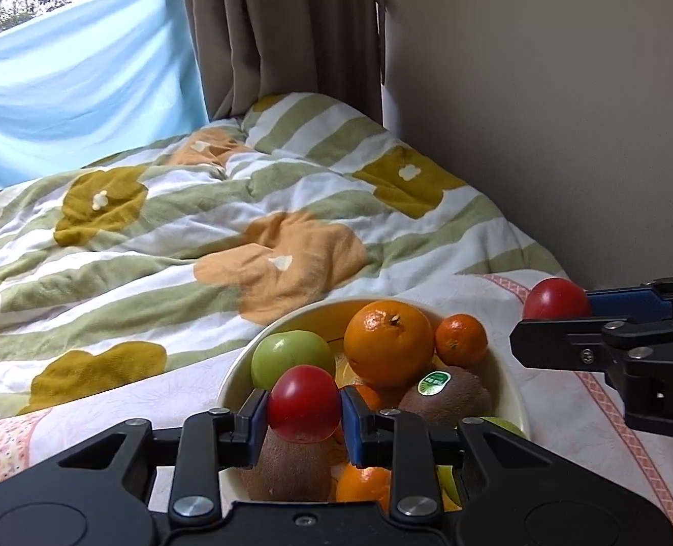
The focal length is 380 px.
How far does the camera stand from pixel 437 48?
94.1 cm

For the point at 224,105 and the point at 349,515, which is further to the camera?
the point at 224,105

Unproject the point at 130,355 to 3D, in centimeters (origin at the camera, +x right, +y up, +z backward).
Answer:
(-29.7, -11.5, -48.0)

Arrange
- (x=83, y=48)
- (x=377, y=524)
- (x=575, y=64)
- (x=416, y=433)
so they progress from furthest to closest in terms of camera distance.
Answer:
(x=83, y=48), (x=575, y=64), (x=416, y=433), (x=377, y=524)

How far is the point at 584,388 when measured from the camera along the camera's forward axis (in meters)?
0.26

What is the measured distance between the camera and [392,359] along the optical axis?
0.760 feet

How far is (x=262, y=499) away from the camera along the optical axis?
17.3cm

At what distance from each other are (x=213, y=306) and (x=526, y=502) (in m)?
0.54

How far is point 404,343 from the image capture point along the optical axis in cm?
23.2

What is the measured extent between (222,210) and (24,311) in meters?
0.44

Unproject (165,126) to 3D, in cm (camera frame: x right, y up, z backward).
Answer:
(-59.9, 54.3, -119.4)

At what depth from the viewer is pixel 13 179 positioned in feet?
3.20

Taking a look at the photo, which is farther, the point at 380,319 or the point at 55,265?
the point at 55,265

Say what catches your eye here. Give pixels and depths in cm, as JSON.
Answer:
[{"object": "patterned cloth", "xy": [566, 406], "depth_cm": 24.7}, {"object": "small red fruit", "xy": [305, 403], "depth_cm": 13.1}, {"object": "bowl", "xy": [230, 380], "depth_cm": 22.6}, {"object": "quilt", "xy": [210, 223], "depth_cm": 67.7}, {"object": "green apple", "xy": [291, 352], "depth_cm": 22.5}]

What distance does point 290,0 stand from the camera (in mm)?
892

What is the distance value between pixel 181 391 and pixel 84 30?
129.3 centimetres

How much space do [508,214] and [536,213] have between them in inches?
3.93

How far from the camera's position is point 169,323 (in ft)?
1.72
